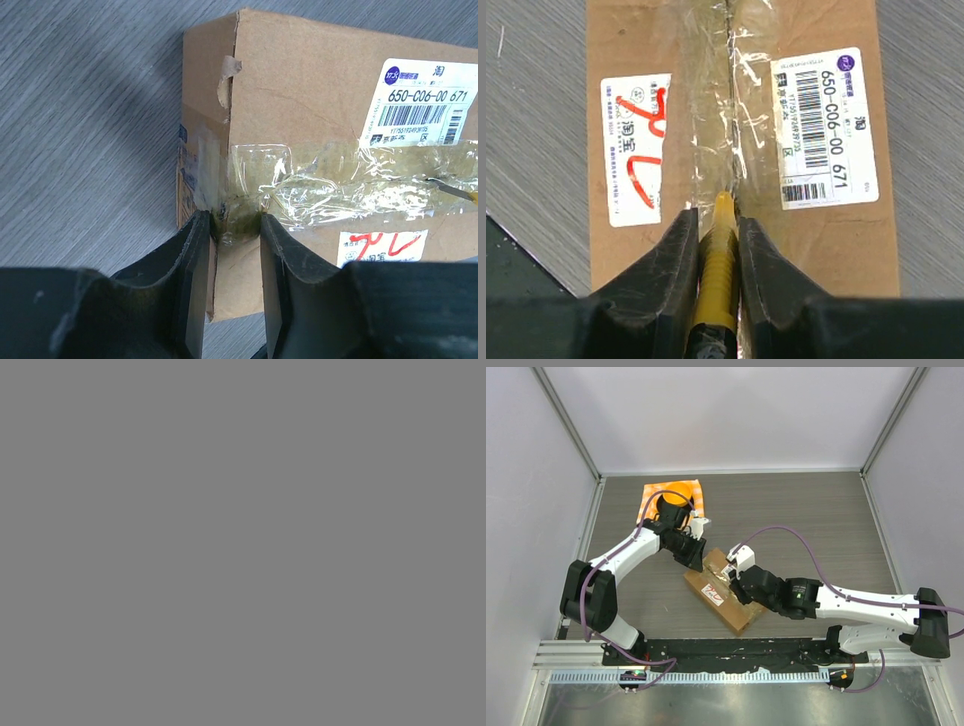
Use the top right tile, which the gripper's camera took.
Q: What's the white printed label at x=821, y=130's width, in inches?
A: roughly 1.8 in
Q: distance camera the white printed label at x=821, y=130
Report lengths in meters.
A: roughly 0.212 m
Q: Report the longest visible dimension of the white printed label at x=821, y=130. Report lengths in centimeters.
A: roughly 7.5 cm
